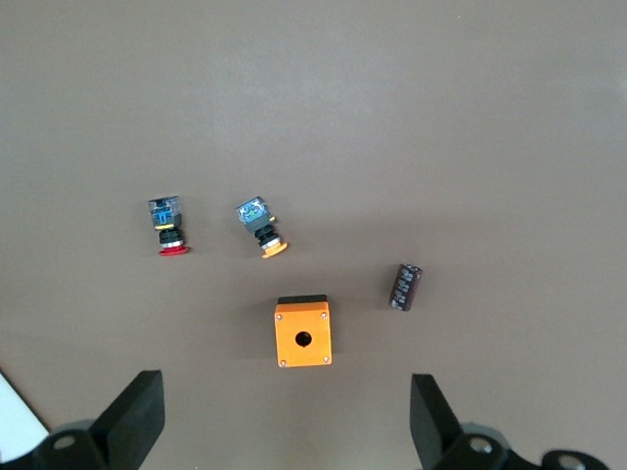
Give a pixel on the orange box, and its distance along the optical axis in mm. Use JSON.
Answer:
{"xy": [303, 333], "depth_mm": 574}

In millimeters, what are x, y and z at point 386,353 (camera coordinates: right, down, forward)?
(110, 179, 636)

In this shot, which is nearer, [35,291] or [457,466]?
[457,466]

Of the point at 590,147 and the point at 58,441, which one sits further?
the point at 590,147

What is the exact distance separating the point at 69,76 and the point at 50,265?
0.261 m

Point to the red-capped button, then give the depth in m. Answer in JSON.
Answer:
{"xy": [167, 227], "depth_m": 0.559}

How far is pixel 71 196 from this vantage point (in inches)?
22.90

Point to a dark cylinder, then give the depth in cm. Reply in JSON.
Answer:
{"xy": [406, 287], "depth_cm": 58.9}

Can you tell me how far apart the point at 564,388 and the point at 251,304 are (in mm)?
504

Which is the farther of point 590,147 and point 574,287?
point 574,287

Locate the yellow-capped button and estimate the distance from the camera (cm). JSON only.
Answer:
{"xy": [261, 225], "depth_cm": 56.9}

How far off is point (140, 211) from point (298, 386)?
0.347 metres

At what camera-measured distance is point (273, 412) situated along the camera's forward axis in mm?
654

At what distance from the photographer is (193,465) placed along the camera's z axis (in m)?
0.671

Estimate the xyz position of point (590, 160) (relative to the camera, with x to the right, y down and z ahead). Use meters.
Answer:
(0.388, -0.104, 0.579)

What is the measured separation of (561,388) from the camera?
652mm

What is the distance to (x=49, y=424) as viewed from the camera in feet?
2.135

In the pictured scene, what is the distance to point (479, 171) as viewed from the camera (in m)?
0.581

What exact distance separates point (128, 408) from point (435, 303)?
1.805 feet

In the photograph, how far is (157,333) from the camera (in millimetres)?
624

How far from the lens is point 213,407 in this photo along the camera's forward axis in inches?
25.61
